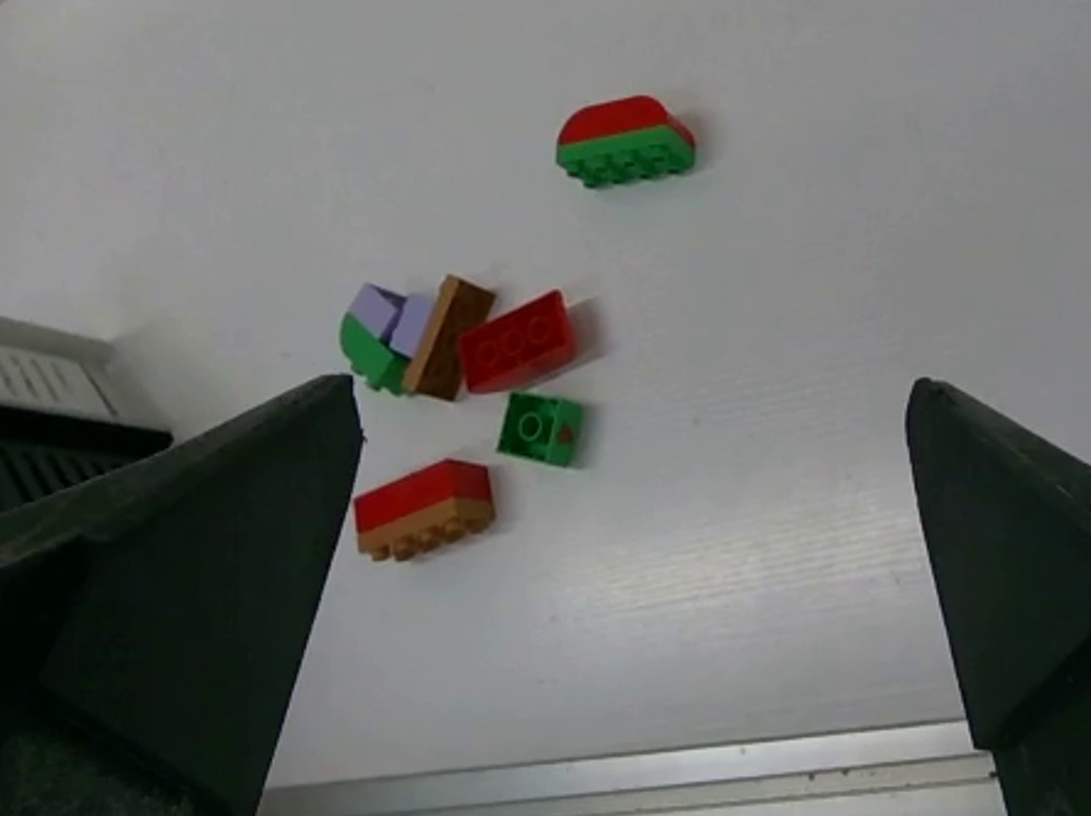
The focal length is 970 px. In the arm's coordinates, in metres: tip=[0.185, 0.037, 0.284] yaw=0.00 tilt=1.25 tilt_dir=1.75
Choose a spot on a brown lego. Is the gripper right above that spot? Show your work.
Brown lego: at (435, 373)
Where the gripper would land: (995, 528)
Error right in the picture ≈ -0.267 m
Error up in the picture ≈ 0.086 m
Picture right, in the arm's axes = (cos(yaw), sin(yaw)) = (cos(0.00), sin(0.00)) = (1.000, 0.000)
Picture up, in the arm's axes = (-sin(yaw), cos(yaw)) = (0.000, 1.000)
Move = error right × picture right + error up × picture up = -0.267 × (1.000, 0.000) + 0.086 × (0.000, 1.000) = (-0.267, 0.086) m
New position = tip + move = (0.185, 0.037) + (-0.267, 0.086) = (-0.082, 0.123) m
Distance to move = √((-0.267)² + 0.086²) = 0.281 m
Lined up (within 0.02 m)? 0.281 ≥ 0.02, so no
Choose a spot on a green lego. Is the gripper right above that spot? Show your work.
Green lego: at (538, 422)
Where the gripper would land: (995, 528)
Error right in the picture ≈ -0.207 m
Error up in the picture ≈ 0.057 m
Picture right, in the arm's axes = (cos(yaw), sin(yaw)) = (cos(0.00), sin(0.00)) = (1.000, 0.000)
Picture up, in the arm's axes = (-sin(yaw), cos(yaw)) = (0.000, 1.000)
Move = error right × picture right + error up × picture up = -0.207 × (1.000, 0.000) + 0.057 × (0.000, 1.000) = (-0.207, 0.057) m
New position = tip + move = (0.185, 0.037) + (-0.207, 0.057) = (-0.022, 0.094) m
Distance to move = √((-0.207)² + 0.057²) = 0.215 m
Lined up (within 0.02 m)? 0.215 ≥ 0.02, so no
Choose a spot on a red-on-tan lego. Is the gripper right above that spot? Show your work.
Red-on-tan lego: at (440, 506)
Where the gripper would land: (995, 528)
Error right in the picture ≈ -0.252 m
Error up in the picture ≈ 0.017 m
Picture right, in the arm's axes = (cos(yaw), sin(yaw)) = (cos(0.00), sin(0.00)) = (1.000, 0.000)
Picture up, in the arm's axes = (-sin(yaw), cos(yaw)) = (0.000, 1.000)
Move = error right × picture right + error up × picture up = -0.252 × (1.000, 0.000) + 0.017 × (0.000, 1.000) = (-0.252, 0.017) m
New position = tip + move = (0.185, 0.037) + (-0.252, 0.017) = (-0.067, 0.054) m
Distance to move = √((-0.252)² + 0.017²) = 0.253 m
Lined up (within 0.02 m)? 0.253 ≥ 0.02, so no
